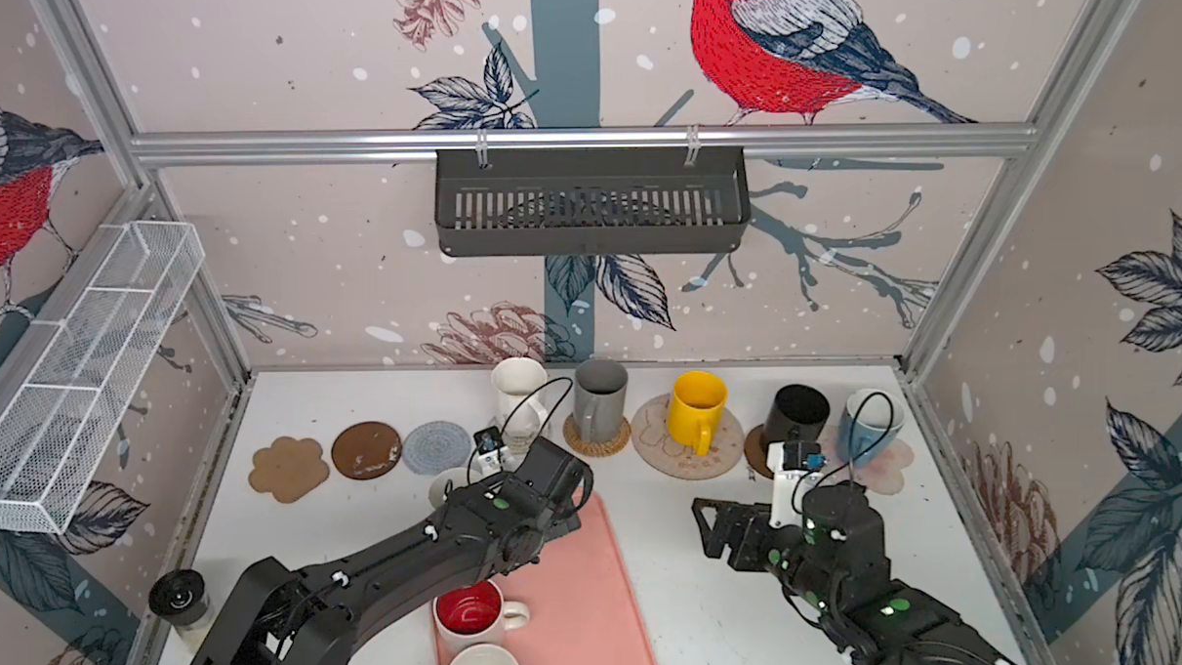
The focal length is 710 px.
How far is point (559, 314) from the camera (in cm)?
120.4
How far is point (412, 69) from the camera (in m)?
0.905
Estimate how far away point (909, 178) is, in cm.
101.0
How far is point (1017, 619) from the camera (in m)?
0.971
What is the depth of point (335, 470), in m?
1.101
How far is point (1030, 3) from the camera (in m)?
0.844
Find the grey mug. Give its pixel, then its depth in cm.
(600, 384), 107.7 cm
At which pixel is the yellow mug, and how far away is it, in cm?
(696, 411), 105.8 cm
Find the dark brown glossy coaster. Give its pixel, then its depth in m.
(371, 450), 1.112 m
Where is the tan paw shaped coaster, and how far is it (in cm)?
(287, 468), 110.3 cm
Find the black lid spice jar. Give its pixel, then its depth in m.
(178, 596), 0.837 m
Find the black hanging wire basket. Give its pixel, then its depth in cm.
(528, 202), 108.1 cm
